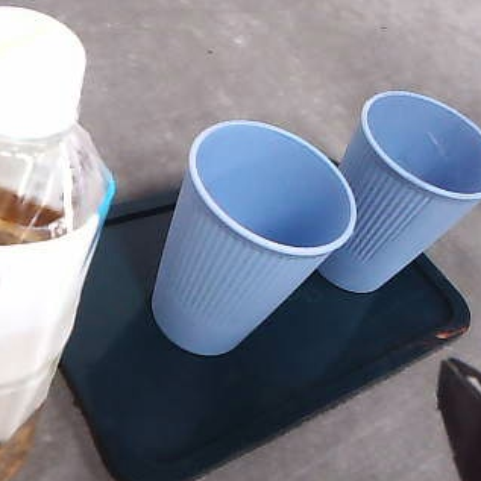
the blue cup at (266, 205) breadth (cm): 7
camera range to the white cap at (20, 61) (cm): 16
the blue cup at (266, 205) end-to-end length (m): 0.12
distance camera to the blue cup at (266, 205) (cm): 37
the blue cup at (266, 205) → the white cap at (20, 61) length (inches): 9
